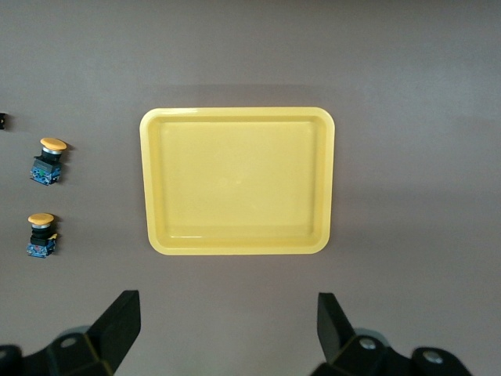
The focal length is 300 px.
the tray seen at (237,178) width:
33 cm
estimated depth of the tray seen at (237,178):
56 cm
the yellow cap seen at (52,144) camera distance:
52 cm
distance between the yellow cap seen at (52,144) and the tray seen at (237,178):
33 cm
